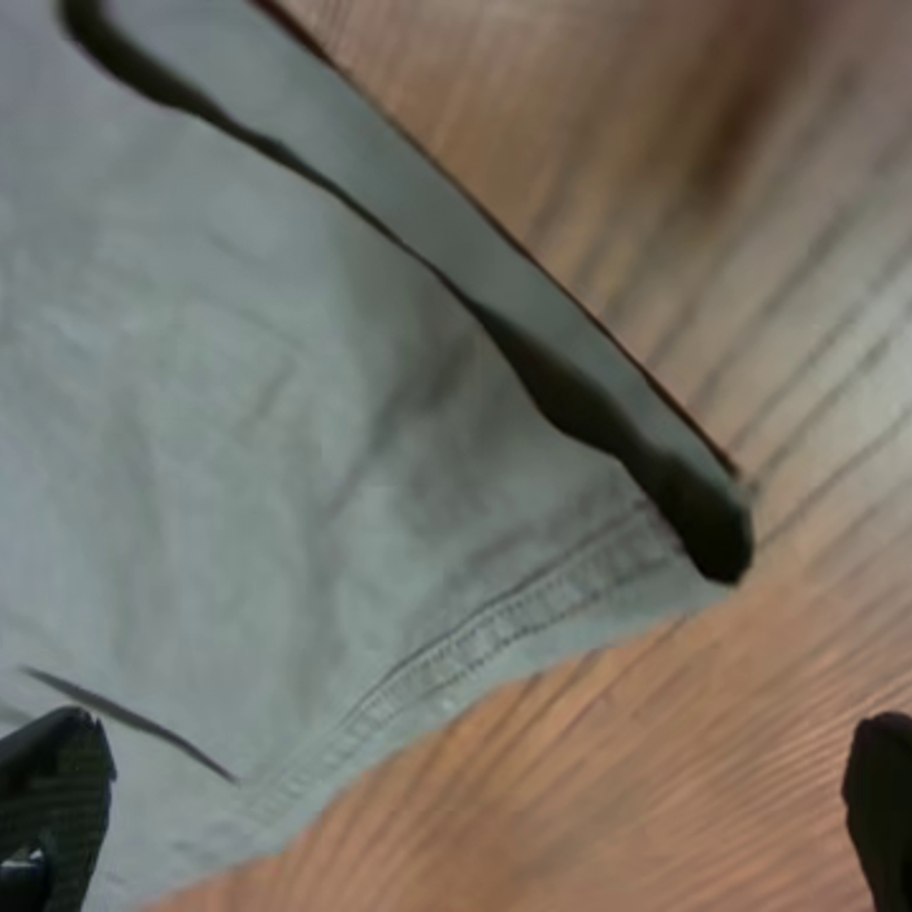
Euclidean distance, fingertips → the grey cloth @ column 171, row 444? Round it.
My estimate: 0.11 metres.
